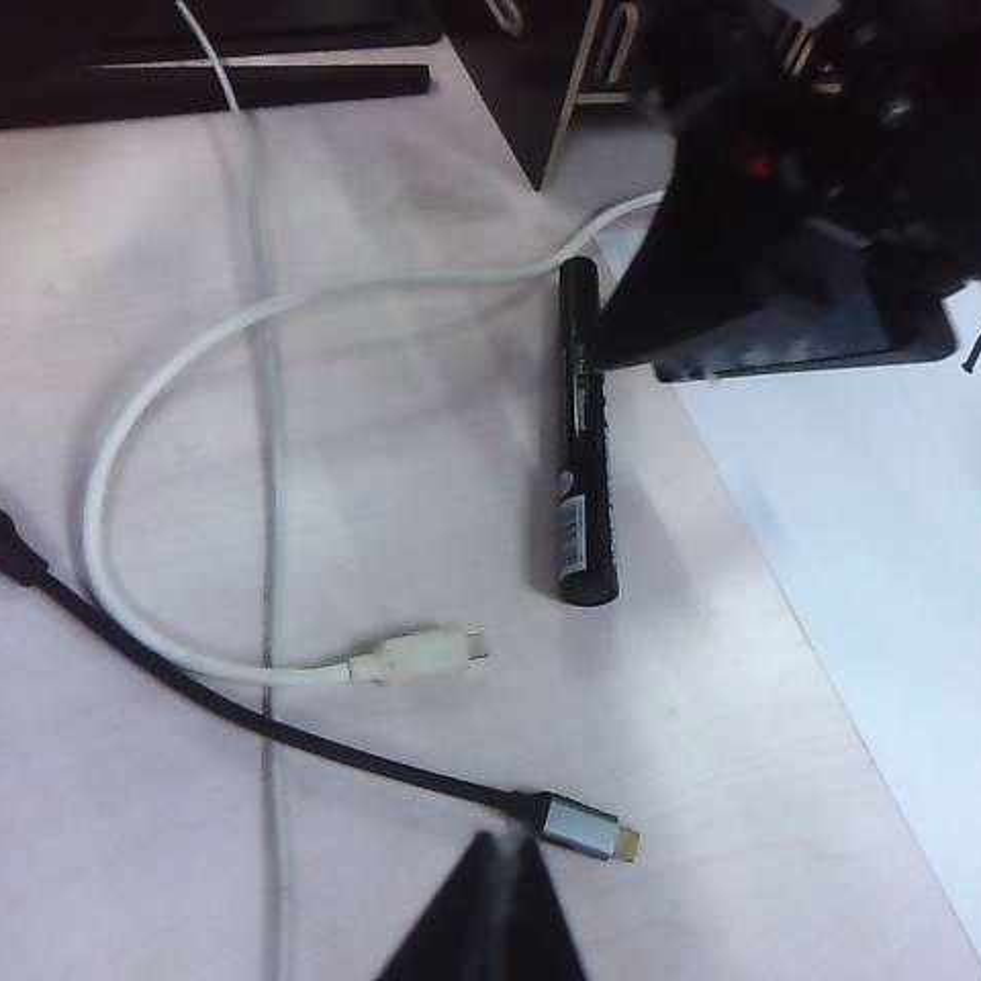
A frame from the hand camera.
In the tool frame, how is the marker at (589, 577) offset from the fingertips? right 0.5 cm, then down 7.7 cm, then forward 16.5 cm
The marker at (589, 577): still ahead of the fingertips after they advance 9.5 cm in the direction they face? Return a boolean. true
